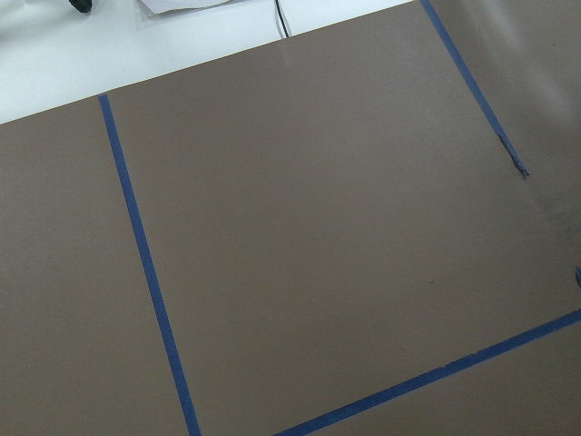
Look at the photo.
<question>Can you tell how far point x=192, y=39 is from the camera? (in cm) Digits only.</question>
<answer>61.0</answer>
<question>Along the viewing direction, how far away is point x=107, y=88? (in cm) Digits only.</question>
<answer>58.4</answer>
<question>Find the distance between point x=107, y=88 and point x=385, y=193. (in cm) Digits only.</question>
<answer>40.9</answer>
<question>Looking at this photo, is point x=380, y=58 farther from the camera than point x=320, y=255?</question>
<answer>Yes.</answer>
